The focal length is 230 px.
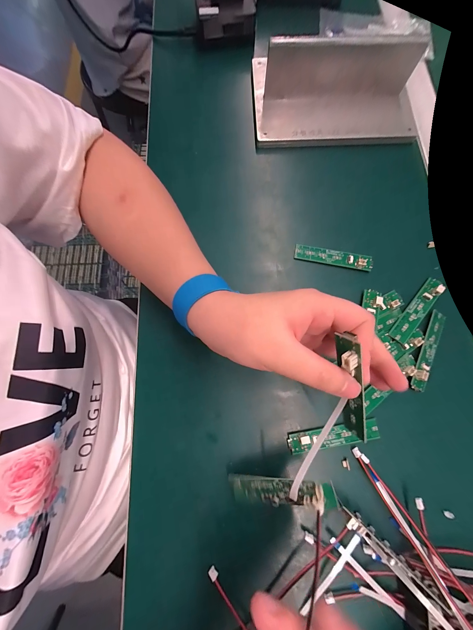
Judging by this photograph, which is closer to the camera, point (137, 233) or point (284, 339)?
point (284, 339)

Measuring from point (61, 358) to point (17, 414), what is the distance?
0.039 metres

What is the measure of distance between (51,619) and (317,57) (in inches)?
56.86

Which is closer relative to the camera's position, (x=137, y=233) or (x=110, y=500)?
(x=137, y=233)

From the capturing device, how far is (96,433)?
0.217 metres

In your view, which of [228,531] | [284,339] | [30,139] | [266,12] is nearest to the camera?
[284,339]

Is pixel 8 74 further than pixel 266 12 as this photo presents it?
No

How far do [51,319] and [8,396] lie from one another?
5.2cm

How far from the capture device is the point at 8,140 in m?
0.156

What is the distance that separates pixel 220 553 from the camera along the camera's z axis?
19.4 cm

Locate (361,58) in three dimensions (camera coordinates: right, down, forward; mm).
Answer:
(143, -292, 262)

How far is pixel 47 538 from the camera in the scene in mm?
155

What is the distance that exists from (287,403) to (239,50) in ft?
1.591

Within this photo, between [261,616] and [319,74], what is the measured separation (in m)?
0.461

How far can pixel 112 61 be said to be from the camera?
58.4 centimetres

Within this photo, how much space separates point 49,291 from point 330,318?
0.638ft

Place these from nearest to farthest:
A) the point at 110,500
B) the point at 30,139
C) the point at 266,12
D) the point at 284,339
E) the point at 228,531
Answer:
the point at 284,339, the point at 30,139, the point at 228,531, the point at 110,500, the point at 266,12

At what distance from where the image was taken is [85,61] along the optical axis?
2.140 ft

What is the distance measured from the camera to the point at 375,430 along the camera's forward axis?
0.214 meters

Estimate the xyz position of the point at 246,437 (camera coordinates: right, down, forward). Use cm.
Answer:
(1.0, 11.7, 22.0)

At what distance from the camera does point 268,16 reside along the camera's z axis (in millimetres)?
337

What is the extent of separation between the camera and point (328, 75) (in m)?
0.268

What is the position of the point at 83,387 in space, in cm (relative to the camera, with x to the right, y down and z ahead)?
(-12.3, 5.8, 18.5)
